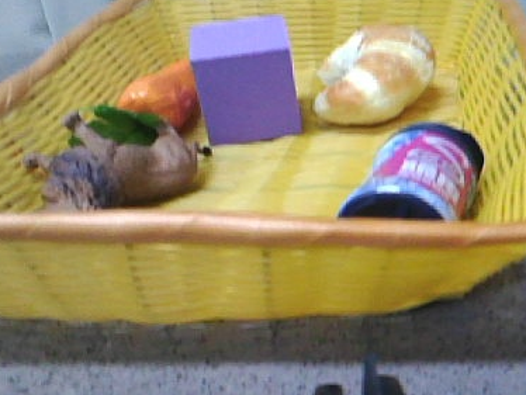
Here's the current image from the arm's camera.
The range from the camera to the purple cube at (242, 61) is 41 centimeters.
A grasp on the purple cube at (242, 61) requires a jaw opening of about 6 centimeters.
